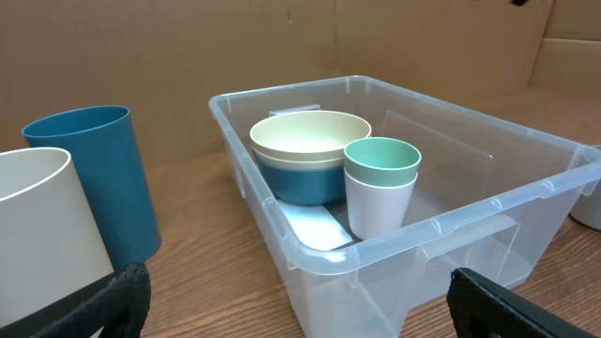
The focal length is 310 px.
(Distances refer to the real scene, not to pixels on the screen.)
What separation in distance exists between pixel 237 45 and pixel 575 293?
572mm

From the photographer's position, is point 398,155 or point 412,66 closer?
point 398,155

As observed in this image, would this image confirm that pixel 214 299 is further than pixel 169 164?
No

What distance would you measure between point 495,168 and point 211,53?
1.542ft

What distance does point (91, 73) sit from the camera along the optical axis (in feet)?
1.57

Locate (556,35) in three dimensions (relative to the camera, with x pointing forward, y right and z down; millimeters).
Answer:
(840, 708, -376)

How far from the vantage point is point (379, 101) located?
0.50 metres

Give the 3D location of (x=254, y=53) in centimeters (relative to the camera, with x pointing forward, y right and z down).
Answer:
(56.7, -8.8, -21.6)

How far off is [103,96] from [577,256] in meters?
0.68

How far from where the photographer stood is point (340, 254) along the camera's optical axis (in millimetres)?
169

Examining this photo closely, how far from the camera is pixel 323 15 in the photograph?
58.8 cm

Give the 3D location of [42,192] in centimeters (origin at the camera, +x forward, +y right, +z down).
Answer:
(19.5, -16.7, 1.4)

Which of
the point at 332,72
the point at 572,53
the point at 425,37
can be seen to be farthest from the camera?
the point at 572,53

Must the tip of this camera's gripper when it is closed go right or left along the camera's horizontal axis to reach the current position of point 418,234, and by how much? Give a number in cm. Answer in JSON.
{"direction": "right", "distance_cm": 7.0}

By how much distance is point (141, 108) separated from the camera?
0.53 metres

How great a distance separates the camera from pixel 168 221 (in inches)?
16.57

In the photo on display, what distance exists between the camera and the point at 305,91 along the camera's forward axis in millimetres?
510

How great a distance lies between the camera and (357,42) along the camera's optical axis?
2.102ft

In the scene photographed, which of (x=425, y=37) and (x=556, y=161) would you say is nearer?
(x=556, y=161)

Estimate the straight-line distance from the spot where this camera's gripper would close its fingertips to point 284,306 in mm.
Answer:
219

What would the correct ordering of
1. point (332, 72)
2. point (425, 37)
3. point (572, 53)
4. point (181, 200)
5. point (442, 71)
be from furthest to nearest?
point (572, 53)
point (442, 71)
point (425, 37)
point (332, 72)
point (181, 200)

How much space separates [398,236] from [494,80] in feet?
2.91

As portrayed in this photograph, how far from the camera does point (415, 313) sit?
0.905ft

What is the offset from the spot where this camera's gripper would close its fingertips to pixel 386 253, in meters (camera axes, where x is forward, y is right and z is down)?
(0.077, 0.049, 0.014)

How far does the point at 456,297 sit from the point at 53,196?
0.24m

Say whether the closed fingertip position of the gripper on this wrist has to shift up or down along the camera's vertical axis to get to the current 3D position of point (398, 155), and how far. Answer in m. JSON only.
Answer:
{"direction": "up", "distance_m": 0.050}

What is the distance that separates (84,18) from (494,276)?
24.19 inches
